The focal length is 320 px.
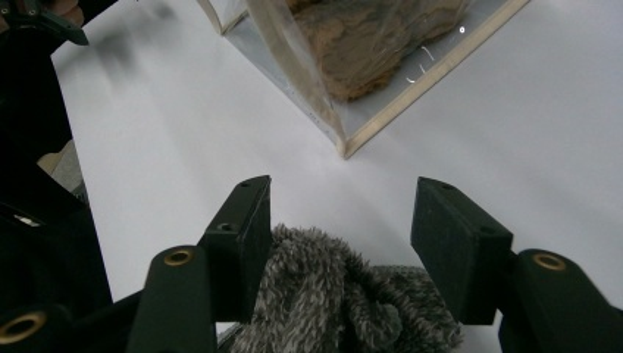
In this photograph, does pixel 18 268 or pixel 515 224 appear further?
pixel 18 268

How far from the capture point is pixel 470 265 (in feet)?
0.236

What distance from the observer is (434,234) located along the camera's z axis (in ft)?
0.294

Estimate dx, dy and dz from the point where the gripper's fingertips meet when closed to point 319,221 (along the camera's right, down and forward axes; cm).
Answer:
(-0.3, 2.1, 9.9)

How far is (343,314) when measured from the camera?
0.127 m

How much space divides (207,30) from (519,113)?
13.44 inches

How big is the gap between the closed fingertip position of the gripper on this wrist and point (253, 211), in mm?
37

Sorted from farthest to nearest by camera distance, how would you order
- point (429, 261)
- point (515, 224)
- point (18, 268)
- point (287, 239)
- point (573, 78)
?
point (18, 268) → point (573, 78) → point (515, 224) → point (287, 239) → point (429, 261)

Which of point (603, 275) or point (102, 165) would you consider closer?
point (603, 275)

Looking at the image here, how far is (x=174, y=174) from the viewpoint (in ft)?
0.926

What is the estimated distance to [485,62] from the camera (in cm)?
22.3

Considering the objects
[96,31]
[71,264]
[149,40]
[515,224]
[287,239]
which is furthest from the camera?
[96,31]

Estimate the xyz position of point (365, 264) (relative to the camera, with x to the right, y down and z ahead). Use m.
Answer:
(0.025, 0.040, 0.147)

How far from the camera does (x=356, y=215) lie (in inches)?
8.05

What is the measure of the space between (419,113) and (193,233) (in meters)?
0.189

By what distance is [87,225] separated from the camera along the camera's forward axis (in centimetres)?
41.9

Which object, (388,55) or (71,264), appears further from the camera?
(71,264)

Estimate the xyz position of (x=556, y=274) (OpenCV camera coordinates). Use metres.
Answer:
(0.049, 0.019, 0.063)

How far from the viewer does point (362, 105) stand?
242 millimetres

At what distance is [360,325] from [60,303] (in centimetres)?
32.6

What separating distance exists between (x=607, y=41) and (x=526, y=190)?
11.7 cm

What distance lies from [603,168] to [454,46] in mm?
126

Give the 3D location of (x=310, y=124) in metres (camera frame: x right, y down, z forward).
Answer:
(0.000, -0.042, 0.254)

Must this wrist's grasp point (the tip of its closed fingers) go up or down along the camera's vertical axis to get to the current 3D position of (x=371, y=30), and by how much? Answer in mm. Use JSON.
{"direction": "up", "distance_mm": 95}

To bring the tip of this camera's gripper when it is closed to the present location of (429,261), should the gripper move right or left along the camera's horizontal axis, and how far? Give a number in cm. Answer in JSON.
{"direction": "right", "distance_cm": 2.6}

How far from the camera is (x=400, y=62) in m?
0.247

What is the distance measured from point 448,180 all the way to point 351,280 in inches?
3.70
